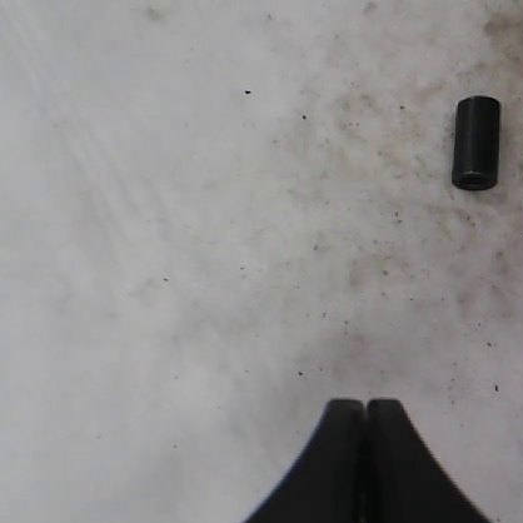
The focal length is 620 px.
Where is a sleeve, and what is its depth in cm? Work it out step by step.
Location: (478, 144)
Edges: (474, 190), (478, 95)
Size in the image = sqrt((478 - 474)^2 + (190 - 95)^2) = 95 px
Physical size: about 3.7 cm
Distance = focal length * physical size / size in the image = 620 * 3.7 / 95 = 24.1 cm
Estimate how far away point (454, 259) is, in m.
0.247
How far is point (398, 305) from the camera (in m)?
0.242
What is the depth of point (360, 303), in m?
0.242
